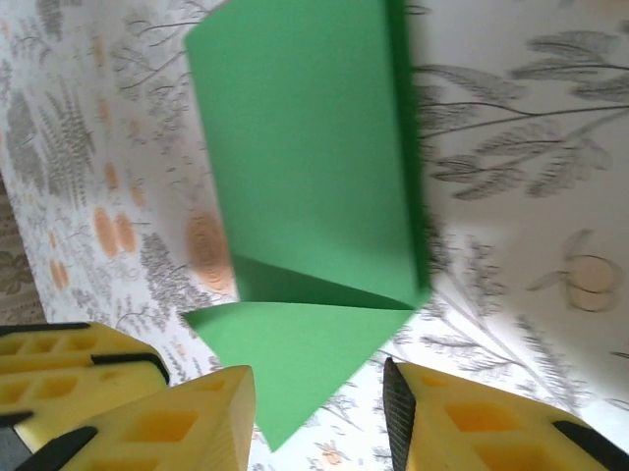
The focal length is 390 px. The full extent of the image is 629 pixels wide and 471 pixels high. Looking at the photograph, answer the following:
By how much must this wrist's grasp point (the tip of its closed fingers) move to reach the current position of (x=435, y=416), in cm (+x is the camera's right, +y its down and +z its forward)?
(1.9, -0.4, -2.8)

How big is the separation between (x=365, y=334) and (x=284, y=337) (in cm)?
4.5

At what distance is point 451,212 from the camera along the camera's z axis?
0.104m

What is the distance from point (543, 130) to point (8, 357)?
0.171m

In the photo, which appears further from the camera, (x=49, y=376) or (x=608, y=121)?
(x=49, y=376)

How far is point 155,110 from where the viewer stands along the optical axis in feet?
0.647

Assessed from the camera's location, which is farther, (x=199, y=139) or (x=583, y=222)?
(x=199, y=139)

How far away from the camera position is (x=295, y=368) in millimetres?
167

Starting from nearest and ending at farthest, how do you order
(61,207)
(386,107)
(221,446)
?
(221,446)
(386,107)
(61,207)

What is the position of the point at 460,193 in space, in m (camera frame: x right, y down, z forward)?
(0.038, -0.011, 0.101)

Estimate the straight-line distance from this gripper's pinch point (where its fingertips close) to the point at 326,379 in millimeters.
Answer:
67

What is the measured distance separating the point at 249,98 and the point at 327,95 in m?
0.040

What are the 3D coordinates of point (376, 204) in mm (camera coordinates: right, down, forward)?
(18, -9, 119)

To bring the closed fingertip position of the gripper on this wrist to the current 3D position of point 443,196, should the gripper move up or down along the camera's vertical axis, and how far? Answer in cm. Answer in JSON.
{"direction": "up", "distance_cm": 4.6}

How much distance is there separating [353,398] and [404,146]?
0.098m

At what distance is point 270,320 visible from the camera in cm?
17.1

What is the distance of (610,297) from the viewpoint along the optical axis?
3.28 inches

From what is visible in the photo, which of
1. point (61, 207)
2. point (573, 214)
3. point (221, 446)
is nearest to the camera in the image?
point (221, 446)

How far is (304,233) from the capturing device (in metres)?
0.144

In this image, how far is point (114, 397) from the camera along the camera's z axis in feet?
0.383

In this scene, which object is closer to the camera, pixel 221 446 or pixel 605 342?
pixel 221 446

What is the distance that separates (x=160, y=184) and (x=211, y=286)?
2.54 inches

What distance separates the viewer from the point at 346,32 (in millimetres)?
111

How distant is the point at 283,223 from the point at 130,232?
0.522 ft

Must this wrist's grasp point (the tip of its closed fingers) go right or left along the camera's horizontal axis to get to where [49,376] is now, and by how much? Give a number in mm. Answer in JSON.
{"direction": "left", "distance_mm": 84}

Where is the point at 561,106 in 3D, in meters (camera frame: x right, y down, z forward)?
(0.052, -0.028, 0.081)

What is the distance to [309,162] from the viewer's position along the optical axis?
134 millimetres
